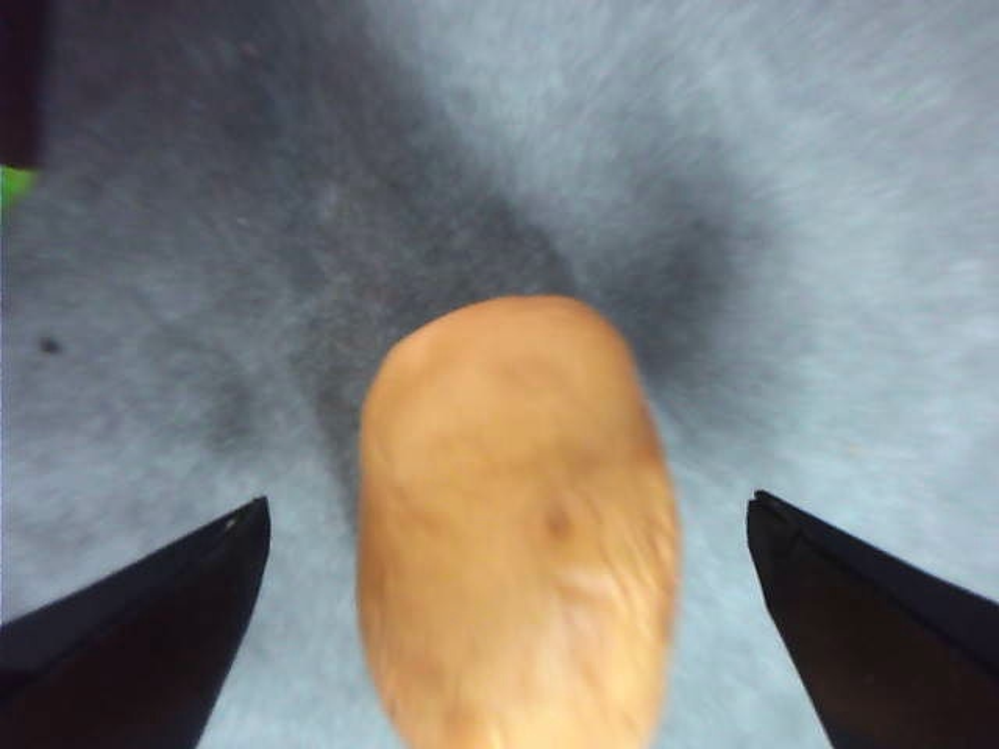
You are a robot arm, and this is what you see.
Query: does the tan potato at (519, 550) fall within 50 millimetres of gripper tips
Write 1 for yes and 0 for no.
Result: 1
